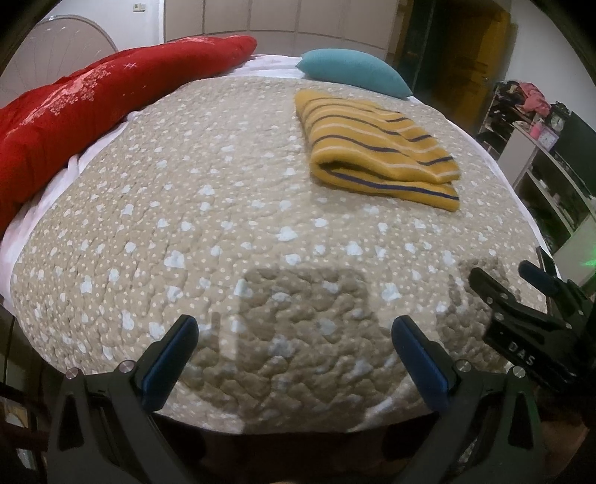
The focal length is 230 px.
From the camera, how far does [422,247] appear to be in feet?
0.67

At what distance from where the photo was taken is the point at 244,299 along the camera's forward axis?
15.5cm

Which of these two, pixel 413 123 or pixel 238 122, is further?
pixel 238 122

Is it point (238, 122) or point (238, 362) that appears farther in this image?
point (238, 122)

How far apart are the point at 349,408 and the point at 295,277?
107mm

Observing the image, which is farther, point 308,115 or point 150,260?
point 308,115

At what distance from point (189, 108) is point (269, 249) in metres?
0.41

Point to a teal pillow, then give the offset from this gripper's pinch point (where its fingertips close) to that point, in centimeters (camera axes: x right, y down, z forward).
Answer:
(354, 73), offset (20.5, -64.7, 47.5)

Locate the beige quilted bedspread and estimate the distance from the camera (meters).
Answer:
[209, 231], 0.189 meters

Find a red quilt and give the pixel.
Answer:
(82, 101)

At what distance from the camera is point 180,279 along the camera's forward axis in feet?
0.51

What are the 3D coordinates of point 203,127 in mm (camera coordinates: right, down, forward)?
(-155, -205, 326)

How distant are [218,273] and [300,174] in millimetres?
151

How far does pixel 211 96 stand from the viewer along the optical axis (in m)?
0.42

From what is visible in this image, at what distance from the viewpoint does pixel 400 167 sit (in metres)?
0.24

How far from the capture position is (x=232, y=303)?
0.15 m

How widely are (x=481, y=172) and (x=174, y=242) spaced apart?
0.57 meters

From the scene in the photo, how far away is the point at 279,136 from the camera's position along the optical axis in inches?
12.39

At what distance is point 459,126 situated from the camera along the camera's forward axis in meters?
1.90

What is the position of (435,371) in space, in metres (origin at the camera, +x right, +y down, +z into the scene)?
(0.052, 0.046, 0.065)
